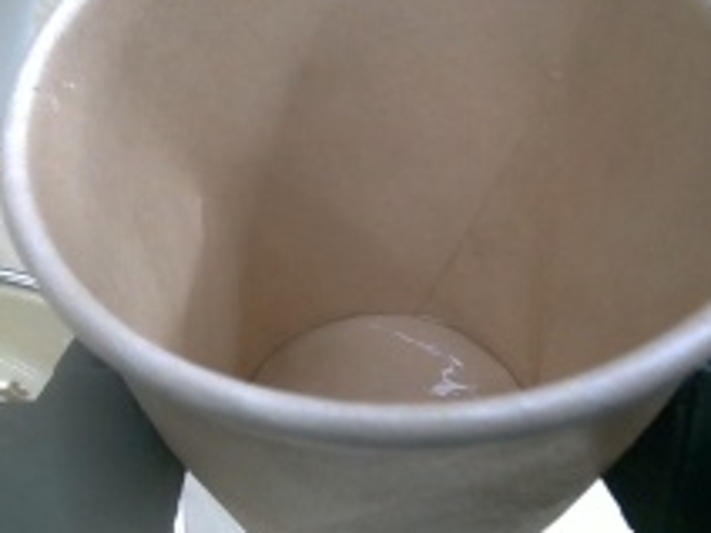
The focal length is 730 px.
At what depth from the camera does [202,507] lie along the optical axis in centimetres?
31.2

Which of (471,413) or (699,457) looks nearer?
(471,413)

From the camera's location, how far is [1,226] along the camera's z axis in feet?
1.15

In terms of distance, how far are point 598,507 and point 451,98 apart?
35.9 cm

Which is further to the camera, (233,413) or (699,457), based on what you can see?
(699,457)

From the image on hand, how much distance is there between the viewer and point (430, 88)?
10.9 centimetres

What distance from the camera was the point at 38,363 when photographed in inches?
8.12

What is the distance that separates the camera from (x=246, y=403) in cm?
5.1

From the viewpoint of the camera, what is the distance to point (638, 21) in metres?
0.08

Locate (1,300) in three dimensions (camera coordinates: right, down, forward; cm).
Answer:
(-9.9, 0.9, 19.7)

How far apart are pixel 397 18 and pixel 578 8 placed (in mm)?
24

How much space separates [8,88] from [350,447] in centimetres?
34.6

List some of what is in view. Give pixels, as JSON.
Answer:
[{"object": "paper cup", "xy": [410, 236]}]

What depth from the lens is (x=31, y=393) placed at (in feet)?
0.67

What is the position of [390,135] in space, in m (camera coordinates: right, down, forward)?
(0.006, -0.021, 0.118)

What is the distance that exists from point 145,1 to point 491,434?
6.2 centimetres

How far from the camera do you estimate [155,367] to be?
0.05 metres
